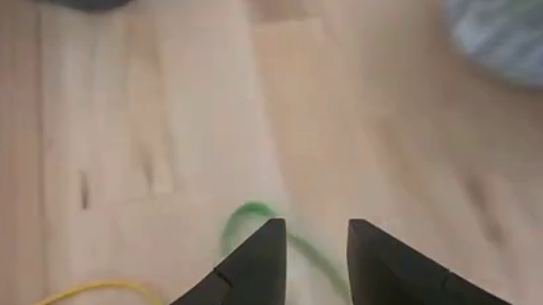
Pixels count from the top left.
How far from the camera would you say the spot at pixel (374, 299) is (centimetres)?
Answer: It's about 8.3 centimetres away.
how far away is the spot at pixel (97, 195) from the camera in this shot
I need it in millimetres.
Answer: Maybe 175 millimetres.
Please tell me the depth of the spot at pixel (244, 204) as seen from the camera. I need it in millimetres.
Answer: The camera is 176 millimetres from the spot at pixel (244, 204).
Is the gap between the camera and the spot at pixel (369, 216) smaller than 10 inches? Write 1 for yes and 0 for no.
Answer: 1
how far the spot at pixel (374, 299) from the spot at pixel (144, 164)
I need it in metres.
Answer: My estimate is 0.126 metres.
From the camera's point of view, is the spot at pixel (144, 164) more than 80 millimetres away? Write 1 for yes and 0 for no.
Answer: 1
